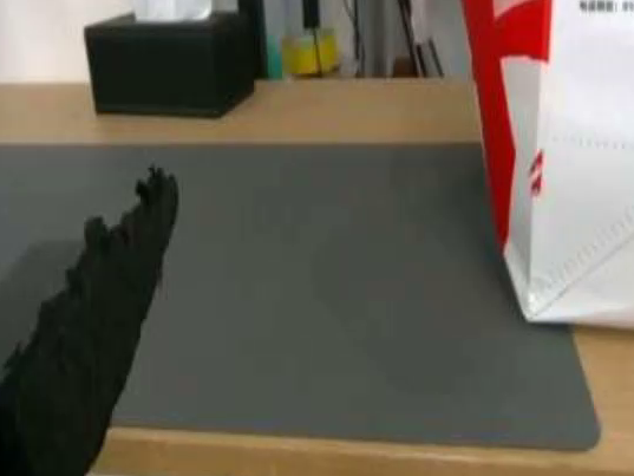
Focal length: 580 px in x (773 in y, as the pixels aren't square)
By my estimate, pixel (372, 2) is 2493mm from the camera.
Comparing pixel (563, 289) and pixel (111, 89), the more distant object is pixel (111, 89).
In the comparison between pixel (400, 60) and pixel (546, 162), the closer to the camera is pixel (546, 162).
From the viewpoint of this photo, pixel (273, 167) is 640mm away.
